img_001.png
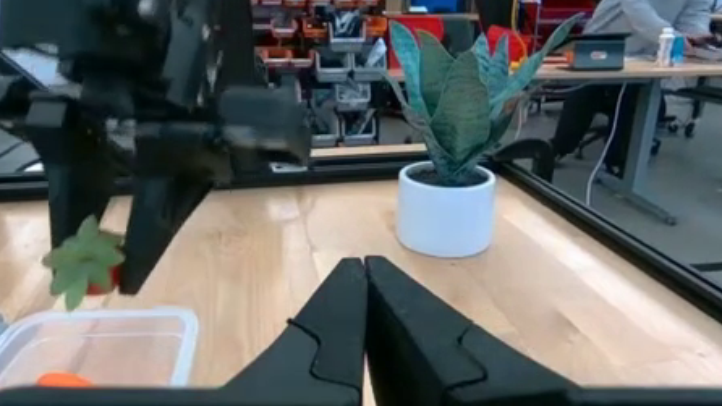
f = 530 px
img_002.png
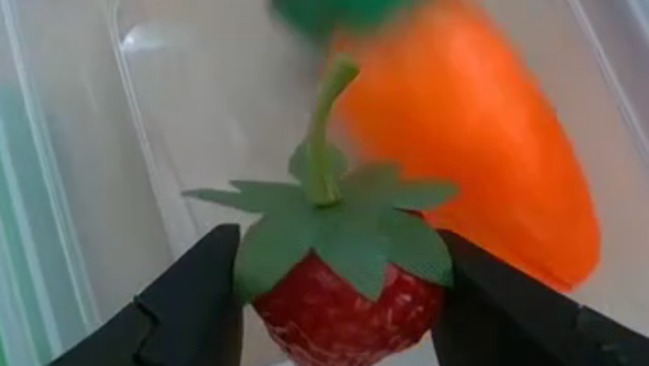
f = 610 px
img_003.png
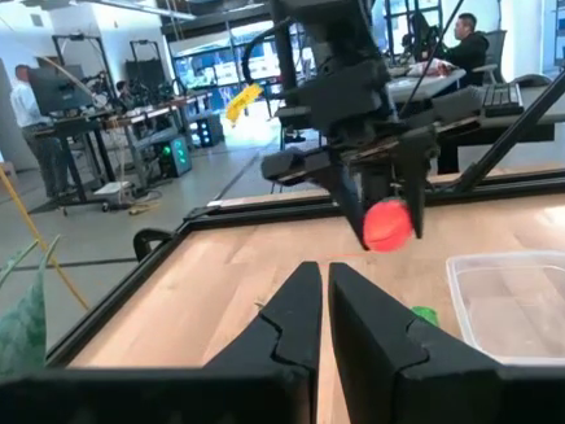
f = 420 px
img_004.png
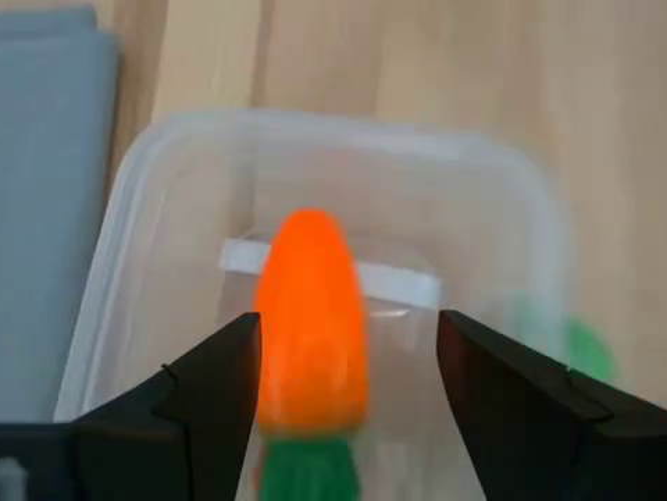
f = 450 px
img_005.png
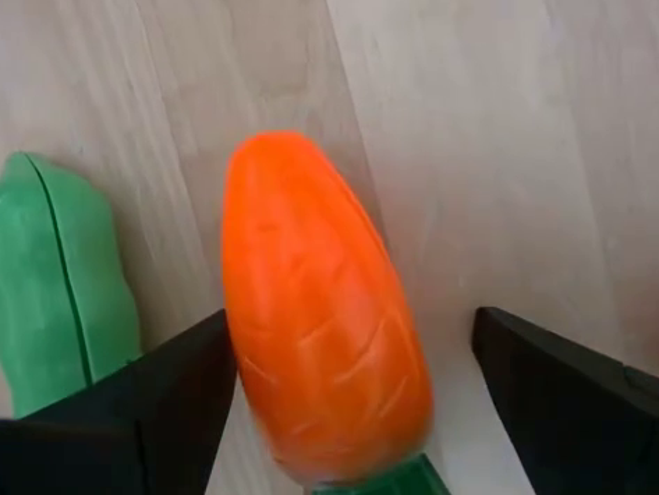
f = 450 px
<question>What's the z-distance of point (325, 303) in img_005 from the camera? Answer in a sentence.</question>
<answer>The camera sees point (325, 303) in img_005 at a depth of 7.9 cm.</answer>
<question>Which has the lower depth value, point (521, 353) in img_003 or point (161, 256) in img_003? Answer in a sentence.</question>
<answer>Checking point (521, 353) in img_003 against point (161, 256) in img_003, the one with less depth is point (521, 353) in img_003.</answer>
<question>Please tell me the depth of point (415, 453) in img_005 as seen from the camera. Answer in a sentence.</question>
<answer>Point (415, 453) in img_005 lies at roughly 8.7 cm from the camera.</answer>
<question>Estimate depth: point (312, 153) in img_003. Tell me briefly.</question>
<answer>Point (312, 153) in img_003 sits 35.6 cm from the camera.</answer>
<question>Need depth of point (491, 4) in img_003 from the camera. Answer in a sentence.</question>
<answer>From where the picture was taken, point (491, 4) in img_003 is about 408.7 cm away.</answer>
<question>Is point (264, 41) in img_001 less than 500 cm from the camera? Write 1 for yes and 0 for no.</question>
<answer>1</answer>
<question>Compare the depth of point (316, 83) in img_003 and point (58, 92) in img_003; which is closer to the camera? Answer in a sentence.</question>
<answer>Measured from the camera, the closer of point (316, 83) in img_003 and point (58, 92) in img_003 is point (316, 83) in img_003.</answer>
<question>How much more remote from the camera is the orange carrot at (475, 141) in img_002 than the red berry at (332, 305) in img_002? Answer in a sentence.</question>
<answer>The difference in camera distance, the orange carrot at (475, 141) in img_002 minus the red berry at (332, 305) in img_002, is 3.5 cm.</answer>
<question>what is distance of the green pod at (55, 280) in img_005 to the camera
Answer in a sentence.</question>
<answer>The camera is separated from the green pod at (55, 280) in img_005 by 9.4 cm.</answer>
